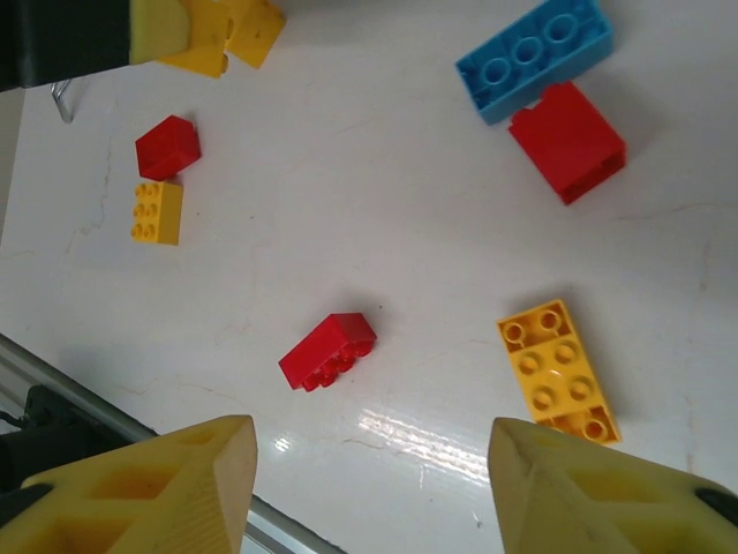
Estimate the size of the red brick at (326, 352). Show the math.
Actual size ≈ 5.6 cm
Endpoints: (289, 383), (366, 320)
Size in pixels = √((366 - 289)² + (383 - 320)²) = 99 px
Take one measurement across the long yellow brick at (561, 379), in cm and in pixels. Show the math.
Actual size ≈ 3.1 cm
Endpoints: (523, 395), (592, 367)
Size in pixels = √((592 - 523)² + (395 - 367)²) = 74 px
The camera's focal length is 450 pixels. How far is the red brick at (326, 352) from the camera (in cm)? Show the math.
Depth = focal length × actual size / size in pixels = 450 × 5.6 / 99 = 25.5 cm
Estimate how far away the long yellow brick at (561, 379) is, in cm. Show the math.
Depth = focal length × actual size / size in pixels = 450 × 3.1 / 74 = 18.9 cm
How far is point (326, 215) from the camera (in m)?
0.29
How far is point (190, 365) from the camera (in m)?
0.35
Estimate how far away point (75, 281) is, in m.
0.44
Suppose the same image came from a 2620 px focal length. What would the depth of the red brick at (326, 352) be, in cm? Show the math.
Depth = focal length × actual size / size in pixels = 2620 × 5.6 / 99 = 148.2 cm
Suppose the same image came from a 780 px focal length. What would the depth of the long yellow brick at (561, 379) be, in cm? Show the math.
Depth = focal length × actual size / size in pixels = 780 × 3.1 / 74 = 32.7 cm
